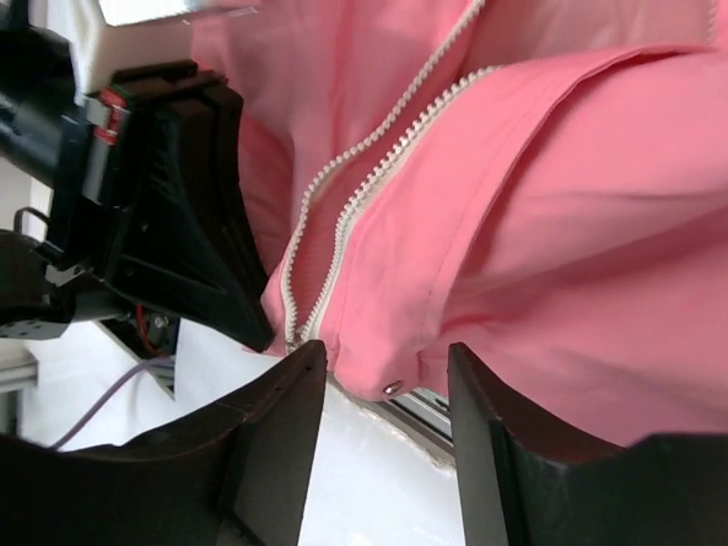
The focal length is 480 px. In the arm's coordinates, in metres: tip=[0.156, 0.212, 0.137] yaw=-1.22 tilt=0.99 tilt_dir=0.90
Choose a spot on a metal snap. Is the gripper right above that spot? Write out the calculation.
Metal snap: at (392, 388)
Where the gripper would land: (510, 323)
Offset right in the image ≈ -0.045 m
Offset up in the image ≈ -0.032 m
Image right, in the arm's axes = (cos(yaw), sin(yaw)) = (cos(-1.22), sin(-1.22)) = (0.344, -0.939)
Image up, in the arm's axes = (-sin(yaw), cos(yaw)) = (0.939, 0.344)
Move = offset right × image right + offset up × image up = -0.045 × (0.344, -0.939) + (-0.032) × (0.939, 0.344) = (-0.046, 0.031) m
Target = tip + move = (0.156, 0.212) + (-0.046, 0.031) = (0.110, 0.243) m
Length of the move = √((-0.046)² + 0.031²) = 0.055 m
Lined up (within 0.02 m)? 0.055 ≥ 0.02, so no
